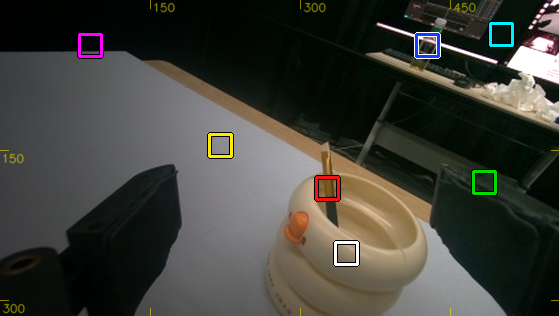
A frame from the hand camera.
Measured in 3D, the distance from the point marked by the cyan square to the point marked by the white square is 62.6 in.
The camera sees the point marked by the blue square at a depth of 47.4 in.
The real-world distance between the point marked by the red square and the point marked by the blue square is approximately 49.2 in.
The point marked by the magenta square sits 45.2 in from the camera.
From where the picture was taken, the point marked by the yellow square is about 16.3 in away.
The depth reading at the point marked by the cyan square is 50.5 in.
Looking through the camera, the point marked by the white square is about 6.9 in away.
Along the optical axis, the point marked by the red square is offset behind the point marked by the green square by 5.7 in.
